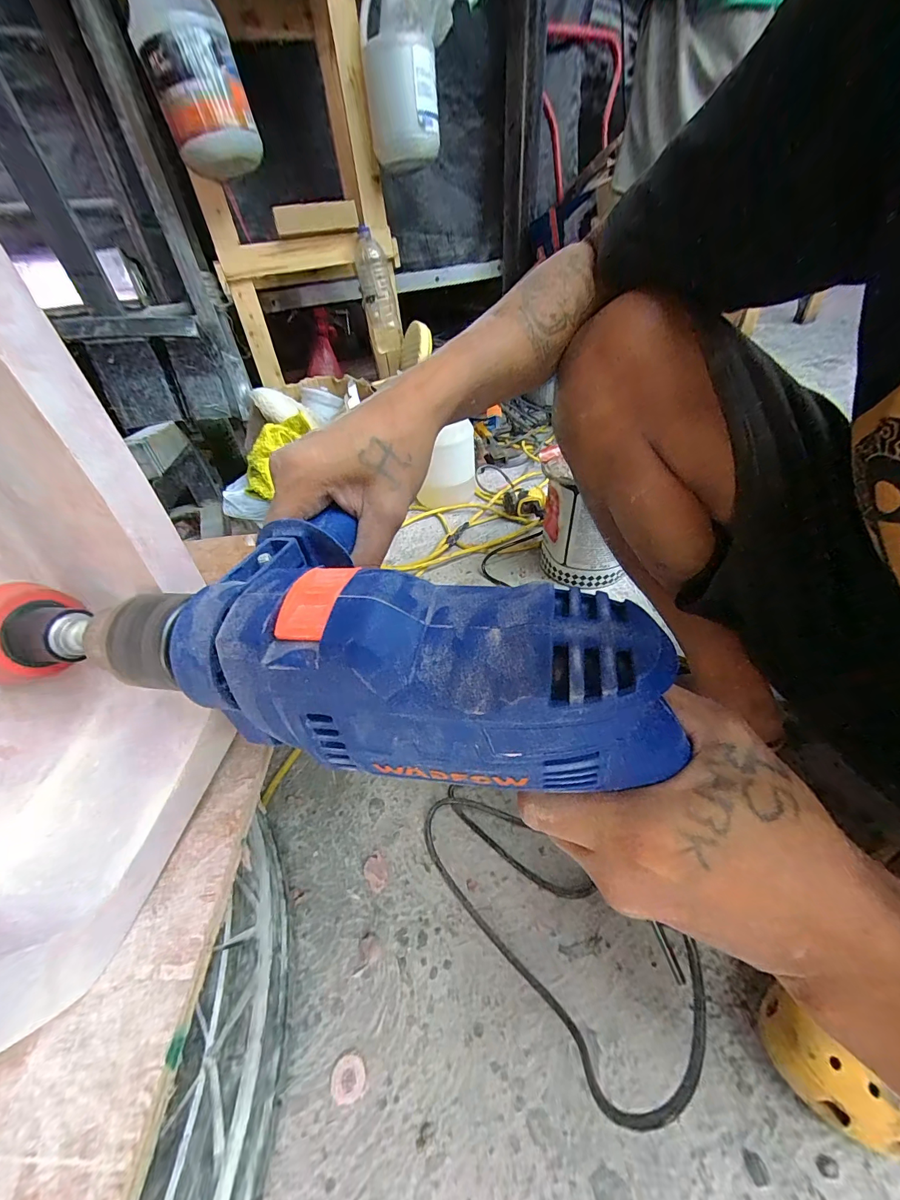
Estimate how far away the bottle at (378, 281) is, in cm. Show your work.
Endpoints: (364, 225), (391, 352)
Actual size ≈ 32.8 cm
Apparent size = √((391 - 364)² + (352 - 225)²) = 130 px
Focal length ≈ 410 px
Depth = focal length · actual size / apparent size = 410 · 32.8 / 130 = 103.4 cm
